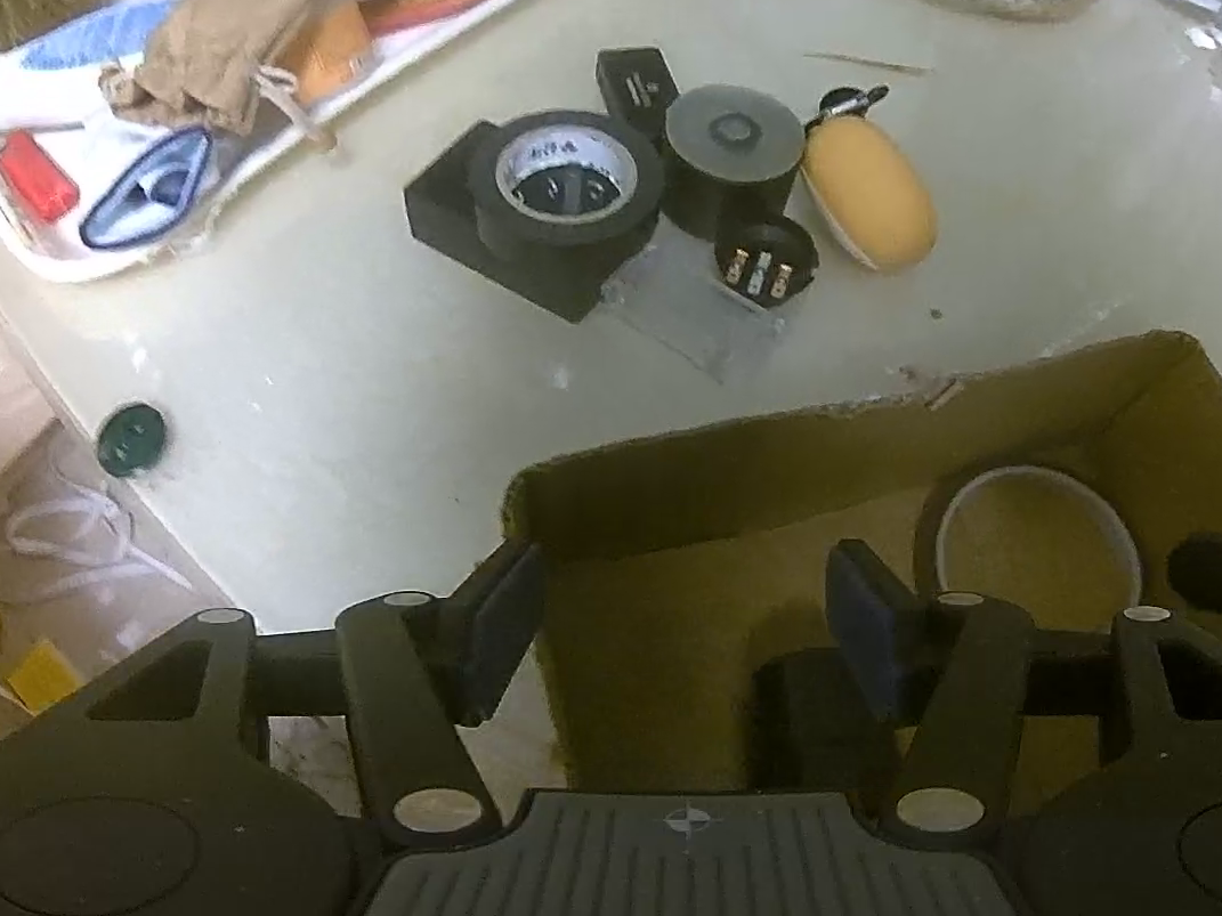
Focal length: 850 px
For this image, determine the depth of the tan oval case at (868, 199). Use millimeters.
It's about 323 mm away.
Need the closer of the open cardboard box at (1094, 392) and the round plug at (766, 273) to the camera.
Pretty sure it's the open cardboard box.
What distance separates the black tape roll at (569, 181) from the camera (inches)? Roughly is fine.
12 in or so.
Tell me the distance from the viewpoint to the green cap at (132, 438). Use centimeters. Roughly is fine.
Roughly 26 cm from the viewpoint.
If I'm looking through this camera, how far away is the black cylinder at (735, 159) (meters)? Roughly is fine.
0.33 m.
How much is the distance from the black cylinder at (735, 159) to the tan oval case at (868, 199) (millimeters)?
The distance is about 55 mm.
